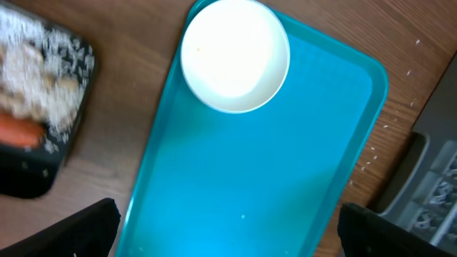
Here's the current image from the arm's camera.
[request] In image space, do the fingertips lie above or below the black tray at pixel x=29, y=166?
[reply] Below.
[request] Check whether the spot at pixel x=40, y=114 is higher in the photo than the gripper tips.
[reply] Yes.
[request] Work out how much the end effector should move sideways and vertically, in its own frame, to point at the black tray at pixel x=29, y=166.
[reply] Left 23.8 cm, down 8.9 cm.
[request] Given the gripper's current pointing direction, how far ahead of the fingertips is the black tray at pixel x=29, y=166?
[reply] 15.5 cm.
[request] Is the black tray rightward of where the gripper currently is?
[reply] No.
